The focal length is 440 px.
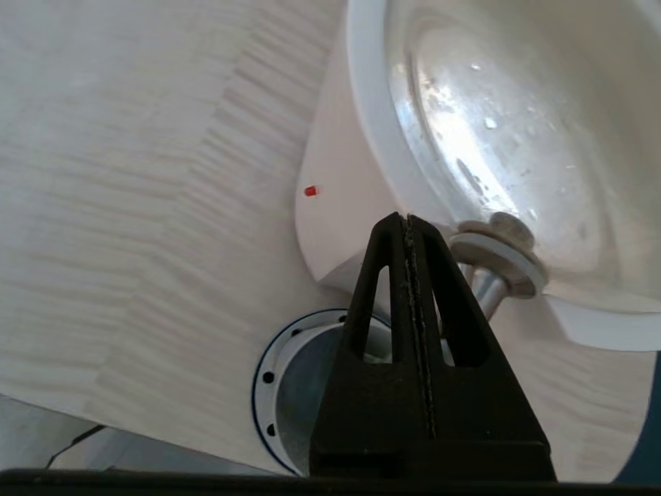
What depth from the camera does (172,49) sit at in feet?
1.283

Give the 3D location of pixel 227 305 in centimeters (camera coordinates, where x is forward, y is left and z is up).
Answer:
(35.6, 8.0, -4.5)

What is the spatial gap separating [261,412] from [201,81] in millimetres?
278

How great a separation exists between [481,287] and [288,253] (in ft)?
0.844

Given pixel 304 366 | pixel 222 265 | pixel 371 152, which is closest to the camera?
pixel 371 152

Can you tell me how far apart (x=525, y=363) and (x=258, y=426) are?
23.9 cm

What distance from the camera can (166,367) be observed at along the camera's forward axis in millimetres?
340

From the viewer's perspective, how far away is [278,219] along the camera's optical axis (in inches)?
14.88

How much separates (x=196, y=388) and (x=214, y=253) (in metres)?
0.105

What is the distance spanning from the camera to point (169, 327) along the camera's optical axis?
0.346 metres

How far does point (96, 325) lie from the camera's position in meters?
0.339

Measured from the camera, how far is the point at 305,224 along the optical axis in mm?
321

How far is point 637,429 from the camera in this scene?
38.7 cm

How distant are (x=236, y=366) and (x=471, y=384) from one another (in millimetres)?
295

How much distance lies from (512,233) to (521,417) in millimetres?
63

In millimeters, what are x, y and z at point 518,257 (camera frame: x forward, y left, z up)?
(120, -53, -3)

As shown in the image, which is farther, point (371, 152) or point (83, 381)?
point (83, 381)

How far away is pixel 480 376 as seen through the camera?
0.078 m

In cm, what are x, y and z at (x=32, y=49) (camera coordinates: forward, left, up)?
(36.9, 23.8, 15.8)

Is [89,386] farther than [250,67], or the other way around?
[250,67]

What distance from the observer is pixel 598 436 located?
380mm

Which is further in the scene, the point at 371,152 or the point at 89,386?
the point at 89,386

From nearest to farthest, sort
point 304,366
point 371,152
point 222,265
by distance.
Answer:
point 371,152 → point 304,366 → point 222,265
